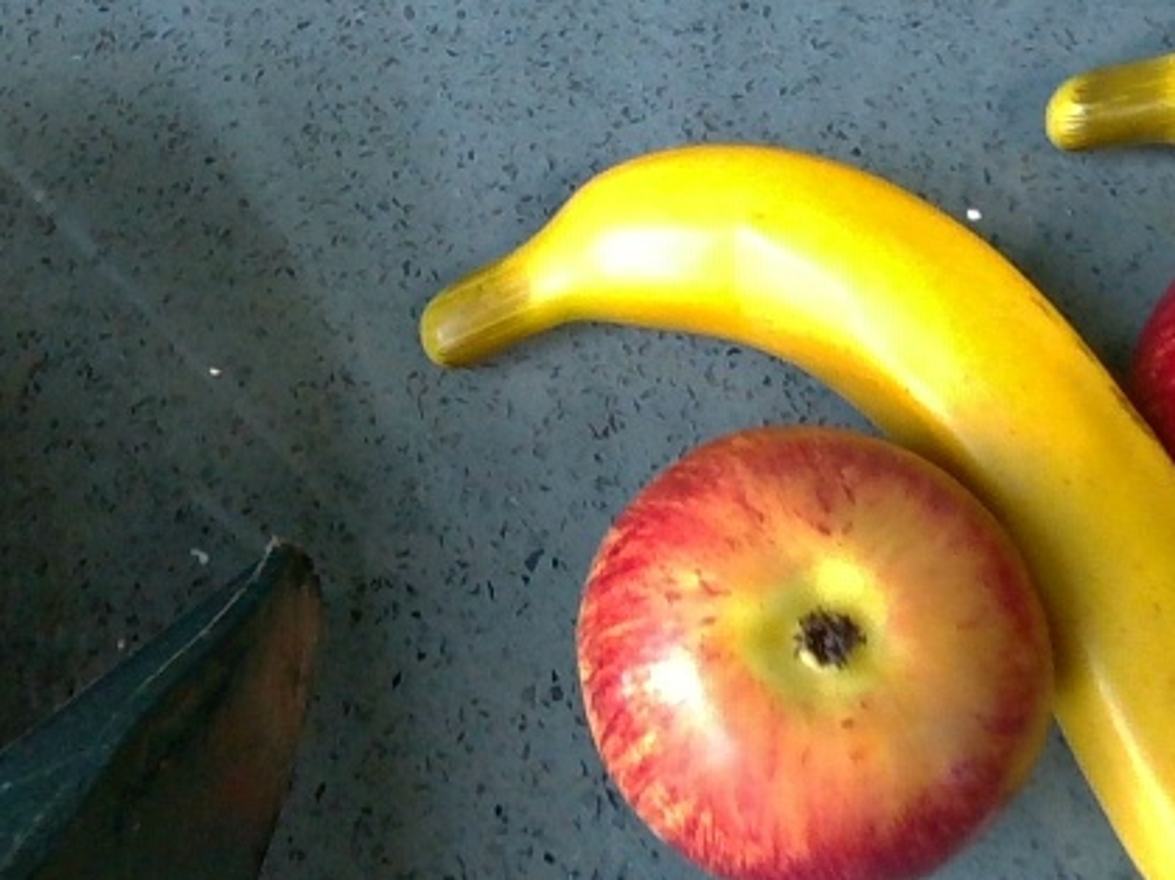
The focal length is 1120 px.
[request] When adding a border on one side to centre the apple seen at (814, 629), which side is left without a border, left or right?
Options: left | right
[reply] left
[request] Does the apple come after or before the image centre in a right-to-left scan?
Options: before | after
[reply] before
